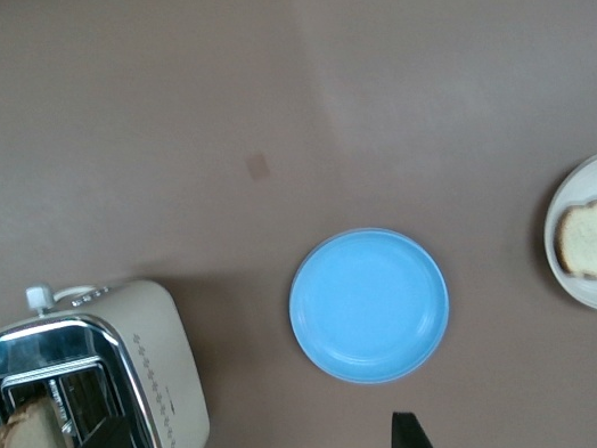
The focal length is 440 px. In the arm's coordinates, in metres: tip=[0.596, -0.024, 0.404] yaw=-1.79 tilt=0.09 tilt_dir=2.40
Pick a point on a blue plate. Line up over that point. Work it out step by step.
Blue plate: pixel (370, 307)
Going straight down, the gripper lands at: (298, 251)
Error right in the picture ≈ 0.093 m
Error up in the picture ≈ -0.072 m
Picture right, in the arm's axes = (cos(yaw), sin(yaw)) = (cos(-1.79), sin(-1.79)) = (-0.217, -0.976)
Picture up, in the arm's axes = (-sin(yaw), cos(yaw)) = (0.976, -0.217)
Move = error right × picture right + error up × picture up = 0.093 × (-0.217, -0.976) + (-0.072) × (0.976, -0.217) = (-0.090, -0.075) m
Target = tip + move = (0.596, -0.024) + (-0.090, -0.075) = (0.506, -0.099) m
Distance to move = √((-0.090)² + (-0.075)²) = 0.117 m
Already lined up (within 0.02 m)? 0.117 ≥ 0.02, so no
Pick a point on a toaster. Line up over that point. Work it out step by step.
Toaster: pixel (104, 350)
Going straight down, the gripper lands at: (298, 251)
Error right in the picture ≈ -0.174 m
Error up in the picture ≈ -0.060 m
Picture right, in the arm's axes = (cos(yaw), sin(yaw)) = (cos(-1.79), sin(-1.79)) = (-0.217, -0.976)
Picture up, in the arm's axes = (-sin(yaw), cos(yaw)) = (0.976, -0.217)
Move = error right × picture right + error up × picture up = -0.174 × (-0.217, -0.976) + (-0.060) × (0.976, -0.217) = (-0.021, 0.183) m
Target = tip + move = (0.596, -0.024) + (-0.021, 0.183) = (0.575, 0.159) m
Distance to move = √((-0.021)² + 0.183²) = 0.184 m
Already lined up (within 0.02 m)? 0.184 ≥ 0.02, so no
